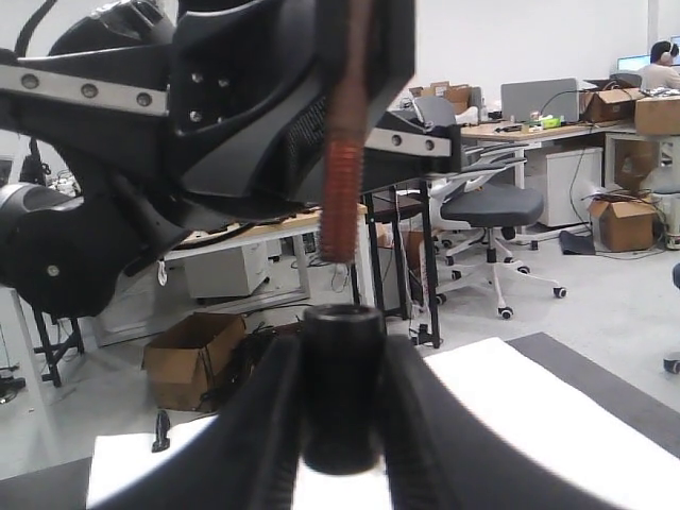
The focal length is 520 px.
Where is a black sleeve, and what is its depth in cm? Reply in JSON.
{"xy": [342, 409], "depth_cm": 10.6}
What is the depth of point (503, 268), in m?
2.87
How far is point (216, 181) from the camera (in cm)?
15.8
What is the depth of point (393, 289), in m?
2.55
